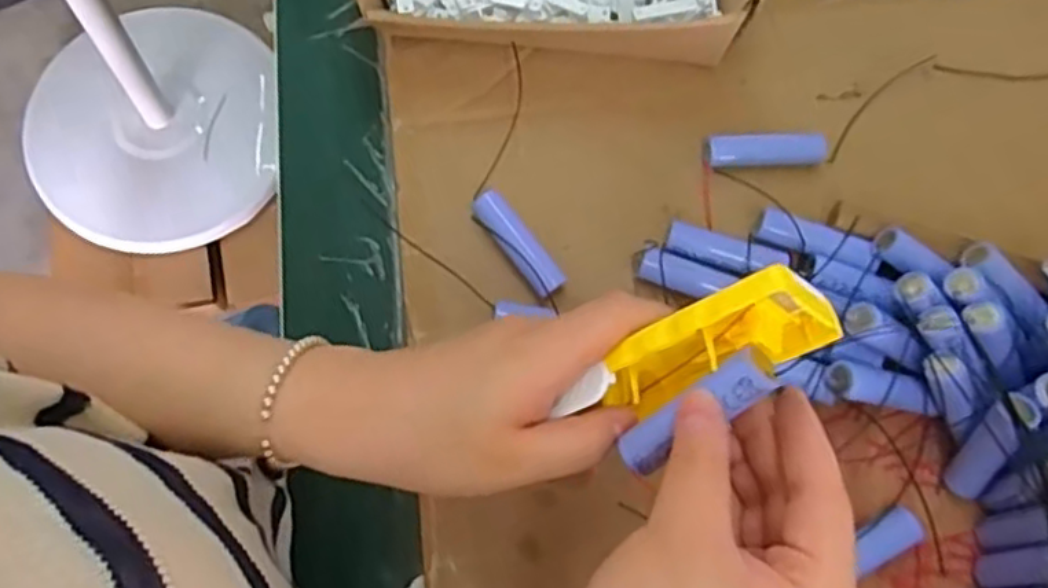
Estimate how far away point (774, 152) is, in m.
0.47
